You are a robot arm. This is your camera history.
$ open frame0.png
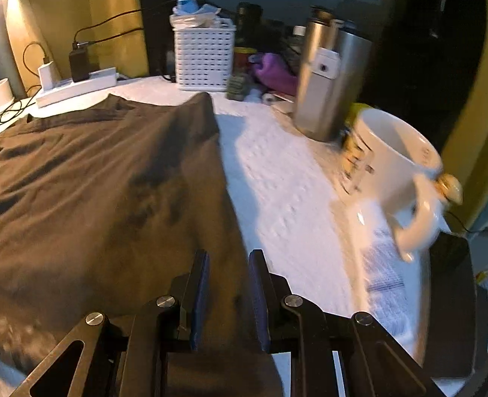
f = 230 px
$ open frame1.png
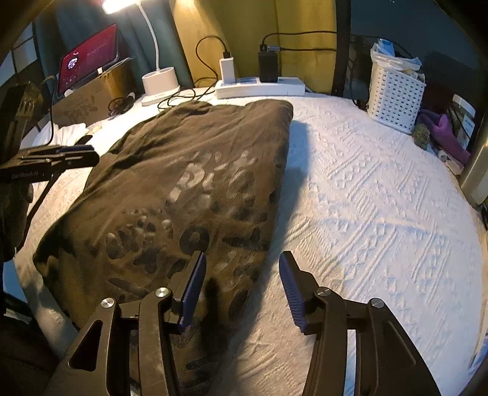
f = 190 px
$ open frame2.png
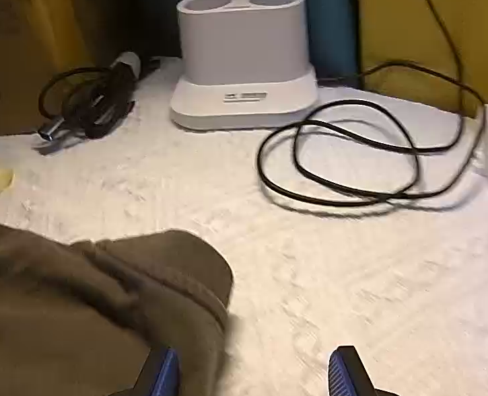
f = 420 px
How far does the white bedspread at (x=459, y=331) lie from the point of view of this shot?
0.145 m
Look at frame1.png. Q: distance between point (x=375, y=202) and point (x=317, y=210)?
0.069 m
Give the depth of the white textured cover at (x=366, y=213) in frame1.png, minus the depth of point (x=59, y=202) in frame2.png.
-0.082 m
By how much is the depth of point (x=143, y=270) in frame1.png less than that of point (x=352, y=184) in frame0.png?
0.077 m
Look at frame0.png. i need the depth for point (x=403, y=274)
0.148 m
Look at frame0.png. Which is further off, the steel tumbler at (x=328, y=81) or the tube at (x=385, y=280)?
The steel tumbler
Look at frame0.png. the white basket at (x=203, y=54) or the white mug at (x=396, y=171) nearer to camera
The white mug
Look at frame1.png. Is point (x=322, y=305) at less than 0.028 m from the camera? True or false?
False
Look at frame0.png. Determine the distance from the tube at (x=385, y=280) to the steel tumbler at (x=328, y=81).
0.198 m
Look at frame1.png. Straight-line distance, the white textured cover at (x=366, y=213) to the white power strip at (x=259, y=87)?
0.307 m
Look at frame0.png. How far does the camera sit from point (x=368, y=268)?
0.147 m
